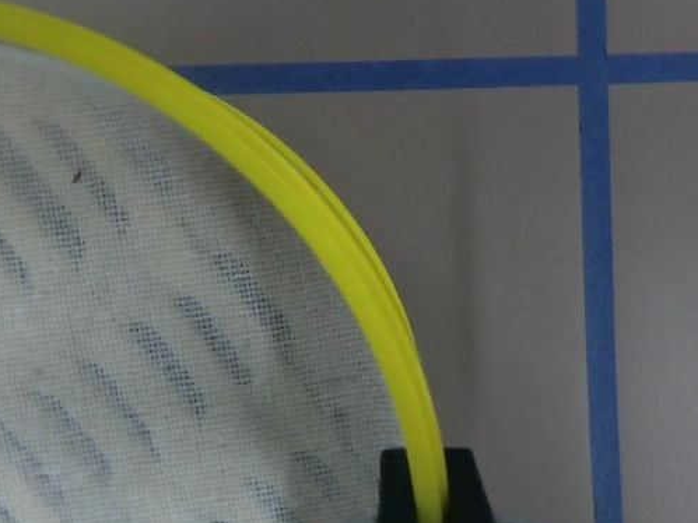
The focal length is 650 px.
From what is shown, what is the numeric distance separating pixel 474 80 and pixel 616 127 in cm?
4.9

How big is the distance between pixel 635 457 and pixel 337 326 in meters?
0.116

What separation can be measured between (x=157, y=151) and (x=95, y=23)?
0.225ft

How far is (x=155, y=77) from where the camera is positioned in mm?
128

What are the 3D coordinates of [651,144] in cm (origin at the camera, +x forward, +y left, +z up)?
(20.8, -10.0, 3.9)

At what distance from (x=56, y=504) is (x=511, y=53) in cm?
20.1

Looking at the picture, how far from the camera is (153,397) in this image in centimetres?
19.7

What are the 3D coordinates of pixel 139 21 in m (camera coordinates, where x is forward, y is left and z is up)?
(0.212, 0.068, 0.078)

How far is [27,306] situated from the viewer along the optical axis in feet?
0.644

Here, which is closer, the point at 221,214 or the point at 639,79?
the point at 221,214

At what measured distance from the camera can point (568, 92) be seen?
208 millimetres

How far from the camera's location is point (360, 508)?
18.3 cm

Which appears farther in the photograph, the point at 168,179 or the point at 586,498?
the point at 586,498

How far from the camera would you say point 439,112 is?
210 millimetres

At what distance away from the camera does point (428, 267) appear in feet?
0.698

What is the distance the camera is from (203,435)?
0.196 metres

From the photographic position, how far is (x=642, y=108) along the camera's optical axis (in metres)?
0.207

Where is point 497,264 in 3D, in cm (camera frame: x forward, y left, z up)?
(21.2, -4.9, -0.1)

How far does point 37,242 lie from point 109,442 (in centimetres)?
6.4

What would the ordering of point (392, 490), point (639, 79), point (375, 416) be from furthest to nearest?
point (639, 79) > point (375, 416) > point (392, 490)

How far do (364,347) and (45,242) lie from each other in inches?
3.82

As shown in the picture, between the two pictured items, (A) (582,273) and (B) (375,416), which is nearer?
(B) (375,416)

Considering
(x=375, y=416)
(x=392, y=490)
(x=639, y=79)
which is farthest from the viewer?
(x=639, y=79)
